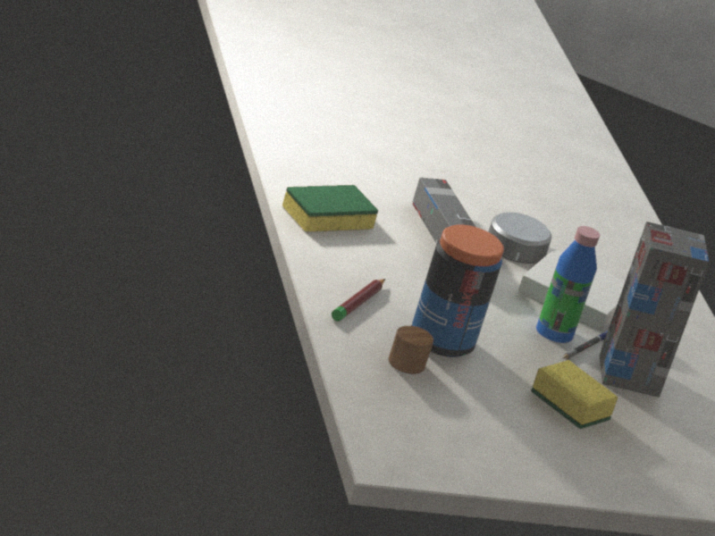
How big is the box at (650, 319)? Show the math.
Physical size ≈ 21.3 cm
Opposite edges: (626, 388), (682, 229)
Size in pixels = √((682 - 626)² + (388 - 229)²) = 169 px
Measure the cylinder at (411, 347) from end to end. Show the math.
Physical size ≈ 5.8 cm
Opposite edges: (404, 371), (417, 327)
Size in pixels = √((417 - 404)² + (371 - 327)²) = 46 px
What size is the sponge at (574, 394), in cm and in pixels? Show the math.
Physical size ≈ 10.6 cm
Opposite edges: (539, 368), (608, 420)
Size in pixels = √((608 - 539)² + (420 - 368)²) = 86 px
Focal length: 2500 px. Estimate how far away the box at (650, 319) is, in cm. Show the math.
Depth = focal length × physical size / size in pixels = 2500 × 21.3 / 169 = 315.1 cm
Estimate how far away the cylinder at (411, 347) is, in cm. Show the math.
Depth = focal length × physical size / size in pixels = 2500 × 5.8 / 46 = 315.2 cm
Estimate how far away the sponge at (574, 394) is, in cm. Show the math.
Depth = focal length × physical size / size in pixels = 2500 × 10.6 / 86 = 308.1 cm
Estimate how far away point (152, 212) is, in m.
4.979
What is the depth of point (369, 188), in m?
3.452
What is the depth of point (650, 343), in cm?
310.8
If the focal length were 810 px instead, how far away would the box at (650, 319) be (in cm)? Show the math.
Depth = focal length × physical size / size in pixels = 810 × 21.3 / 169 = 102.1 cm
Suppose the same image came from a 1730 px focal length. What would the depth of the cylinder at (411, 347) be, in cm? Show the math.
Depth = focal length × physical size / size in pixels = 1730 × 5.8 / 46 = 218.1 cm
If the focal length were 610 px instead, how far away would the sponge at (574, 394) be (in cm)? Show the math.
Depth = focal length × physical size / size in pixels = 610 × 10.6 / 86 = 75.2 cm
